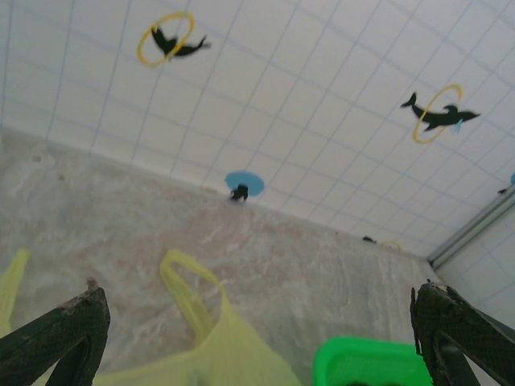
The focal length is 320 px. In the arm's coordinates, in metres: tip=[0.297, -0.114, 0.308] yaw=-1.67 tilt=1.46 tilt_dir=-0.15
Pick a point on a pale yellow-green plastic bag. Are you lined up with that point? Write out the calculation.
Pale yellow-green plastic bag: at (229, 355)
Where the gripper would land if lowered straight down: below the picture
Error right in the picture ≈ 0.100 m
Error up in the picture ≈ 0.142 m
Picture right, in the arm's axes = (cos(yaw), sin(yaw)) = (cos(-1.67), sin(-1.67)) = (-0.099, -0.995)
Picture up, in the arm's axes = (-sin(yaw), cos(yaw)) = (0.995, -0.099)
Move = error right × picture right + error up × picture up = 0.100 × (-0.099, -0.995) + 0.142 × (0.995, -0.099) = (0.131, -0.114) m
Target = tip + move = (0.297, -0.114) + (0.131, -0.114) = (0.428, -0.228) m
Distance to move = √(0.131² + (-0.114)²) = 0.174 m
Lined up (within 0.02 m)? 0.174 ≥ 0.02, so no
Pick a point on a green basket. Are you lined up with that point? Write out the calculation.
Green basket: at (346, 359)
Where the gripper would land if lowered straight down: below the picture
Error right in the picture ≈ 0.236 m
Error up in the picture ≈ 0.144 m
Picture right, in the arm's axes = (cos(yaw), sin(yaw)) = (cos(-1.67), sin(-1.67)) = (-0.099, -0.995)
Picture up, in the arm's axes = (-sin(yaw), cos(yaw)) = (0.995, -0.099)
Move = error right × picture right + error up × picture up = 0.236 × (-0.099, -0.995) + 0.144 × (0.995, -0.099) = (0.120, -0.249) m
Target = tip + move = (0.297, -0.114) + (0.120, -0.249) = (0.417, -0.363) m
Distance to move = √(0.120² + (-0.249)²) = 0.276 m
Lined up (within 0.02 m)? 0.276 ≥ 0.02, so no
